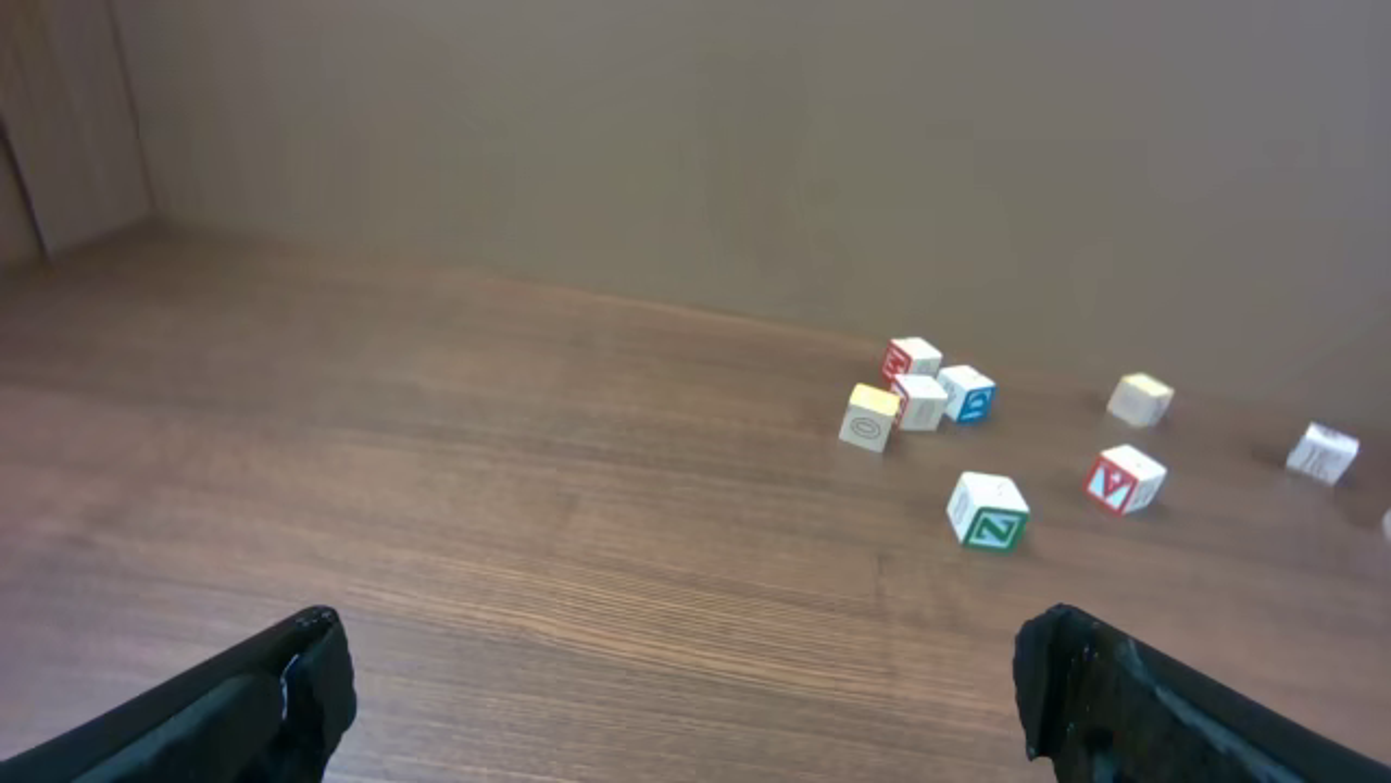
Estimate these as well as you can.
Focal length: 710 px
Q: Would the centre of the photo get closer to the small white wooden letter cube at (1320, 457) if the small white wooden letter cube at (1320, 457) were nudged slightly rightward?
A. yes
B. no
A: B
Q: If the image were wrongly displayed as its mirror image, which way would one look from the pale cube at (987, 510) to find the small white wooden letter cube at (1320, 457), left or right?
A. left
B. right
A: A
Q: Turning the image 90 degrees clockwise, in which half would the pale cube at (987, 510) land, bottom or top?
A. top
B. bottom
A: B
